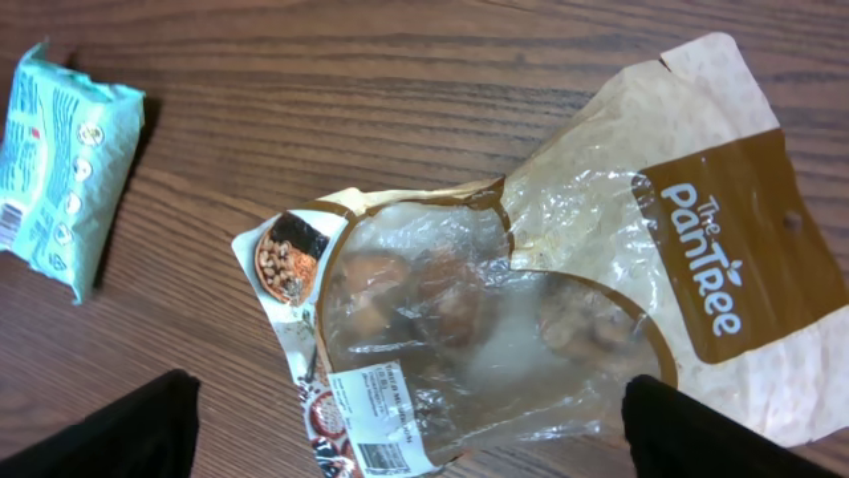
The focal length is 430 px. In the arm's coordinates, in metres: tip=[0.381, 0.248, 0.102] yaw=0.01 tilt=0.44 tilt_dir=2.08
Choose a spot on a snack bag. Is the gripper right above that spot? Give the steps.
Snack bag: at (475, 303)
Spot straight below the gripper: (465, 314)
Gap right in the image ≈ 0.004 m
Gap up in the image ≈ 0.004 m
Image right, in the arm's axes = (cos(yaw), sin(yaw)) = (cos(0.01), sin(0.01)) = (1.000, 0.010)
Image up, in the arm's axes = (-sin(yaw), cos(yaw)) = (-0.010, 1.000)
Move = gap right × image right + gap up × image up = 0.004 × (1.000, 0.010) + 0.004 × (-0.010, 1.000) = (0.004, 0.004) m
Goal = tip + move = (0.381, 0.248) + (0.004, 0.004) = (0.385, 0.252) m
Distance to move = √(0.004² + 0.004²) = 0.006 m
Lined up (within 0.02 m)? 0.006 < 0.02, so yes
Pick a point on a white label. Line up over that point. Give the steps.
White label: at (369, 387)
Spot straight below the gripper: (465, 314)
Gap right in the image ≈ -0.037 m
Gap up in the image ≈ -0.031 m
Image right, in the arm's axes = (cos(yaw), sin(yaw)) = (cos(0.01), sin(0.01)) = (1.000, 0.010)
Image up, in the arm's axes = (-sin(yaw), cos(yaw)) = (-0.010, 1.000)
Move = gap right × image right + gap up × image up = -0.037 × (1.000, 0.010) + (-0.031) × (-0.010, 1.000) = (-0.037, -0.031) m
Goal = tip + move = (0.381, 0.248) + (-0.037, -0.031) = (0.344, 0.217) m
Distance to move = √((-0.037)² + (-0.031)²) = 0.048 m
Lined up to begin with (within 0.02 m)? 0.048 ≥ 0.02, so no
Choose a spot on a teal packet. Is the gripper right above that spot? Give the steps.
Teal packet: at (74, 120)
Spot straight below the gripper: (465, 314)
Gap right in the image ≈ -0.198 m
Gap up in the image ≈ 0.087 m
Image right, in the arm's axes = (cos(yaw), sin(yaw)) = (cos(0.01), sin(0.01)) = (1.000, 0.010)
Image up, in the arm's axes = (-sin(yaw), cos(yaw)) = (-0.010, 1.000)
Move = gap right × image right + gap up × image up = -0.198 × (1.000, 0.010) + 0.087 × (-0.010, 1.000) = (-0.199, 0.085) m
Goal = tip + move = (0.381, 0.248) + (-0.199, 0.085) = (0.182, 0.333) m
Distance to move = √((-0.199)² + 0.085²) = 0.216 m
Lined up (within 0.02 m)? 0.216 ≥ 0.02, so no
